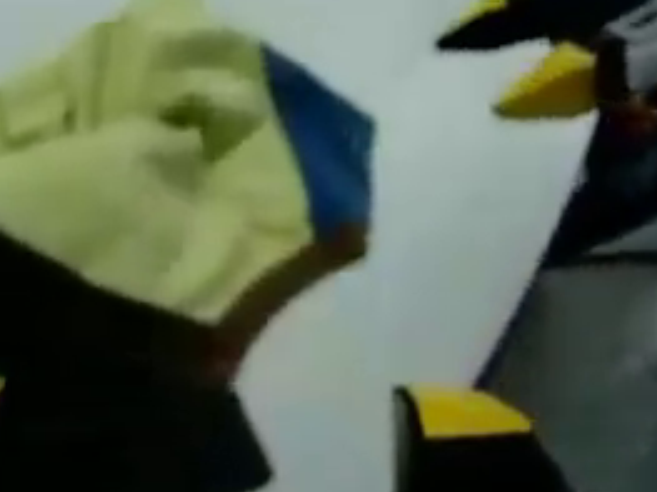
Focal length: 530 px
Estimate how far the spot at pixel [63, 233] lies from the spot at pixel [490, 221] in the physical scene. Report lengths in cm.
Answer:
26.1 cm
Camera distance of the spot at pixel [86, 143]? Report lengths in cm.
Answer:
21.4 cm
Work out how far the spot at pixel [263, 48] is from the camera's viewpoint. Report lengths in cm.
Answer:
33.9 cm
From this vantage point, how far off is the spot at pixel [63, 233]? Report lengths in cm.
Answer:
19.2 cm
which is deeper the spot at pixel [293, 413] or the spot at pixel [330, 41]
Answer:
The spot at pixel [330, 41]
